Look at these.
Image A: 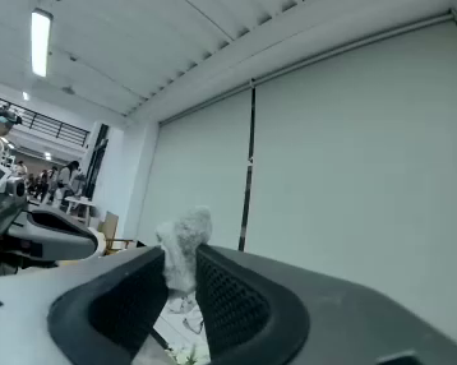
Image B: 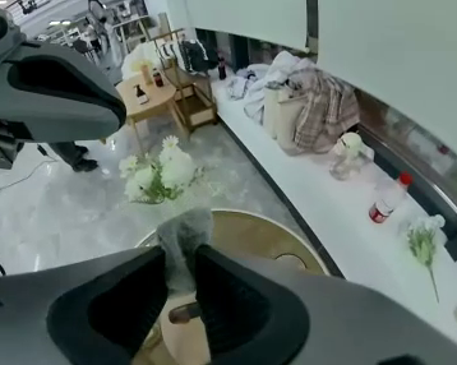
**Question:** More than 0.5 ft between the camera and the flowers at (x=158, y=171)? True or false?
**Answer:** true

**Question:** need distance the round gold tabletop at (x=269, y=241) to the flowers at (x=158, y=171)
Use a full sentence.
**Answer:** The round gold tabletop at (x=269, y=241) and the flowers at (x=158, y=171) are 1.4 ft apart.

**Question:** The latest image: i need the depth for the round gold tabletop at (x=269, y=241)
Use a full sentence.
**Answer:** The depth of the round gold tabletop at (x=269, y=241) is 2.0 ft.

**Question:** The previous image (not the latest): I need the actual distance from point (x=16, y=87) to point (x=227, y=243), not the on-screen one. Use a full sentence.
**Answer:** distance from point (x=16, y=87) to point (x=227, y=243) is roughly 15.4 ft

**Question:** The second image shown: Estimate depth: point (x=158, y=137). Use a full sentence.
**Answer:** The distance from the camera to point (x=158, y=137) comes out to 5.6 ft.

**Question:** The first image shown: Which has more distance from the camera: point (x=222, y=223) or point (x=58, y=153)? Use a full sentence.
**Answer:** Of point (x=58, y=153) and point (x=222, y=223), the more remote from the camera is point (x=58, y=153).

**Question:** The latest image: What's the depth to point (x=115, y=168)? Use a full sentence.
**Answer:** The distance between the lens and point (x=115, y=168) is 4.9 ft.

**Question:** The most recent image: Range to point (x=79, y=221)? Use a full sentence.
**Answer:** The estimated depth of point (x=79, y=221) from the camera is 3.8 ft.

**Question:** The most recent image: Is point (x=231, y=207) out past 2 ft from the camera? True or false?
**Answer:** true

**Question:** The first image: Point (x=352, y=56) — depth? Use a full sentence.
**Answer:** The distance from the camera to point (x=352, y=56) is 4.0 ft.

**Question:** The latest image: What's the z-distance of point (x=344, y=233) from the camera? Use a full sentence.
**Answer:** The range from the camera to point (x=344, y=233) is 2.4 ft.

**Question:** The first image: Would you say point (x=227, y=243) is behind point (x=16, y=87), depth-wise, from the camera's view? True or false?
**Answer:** false

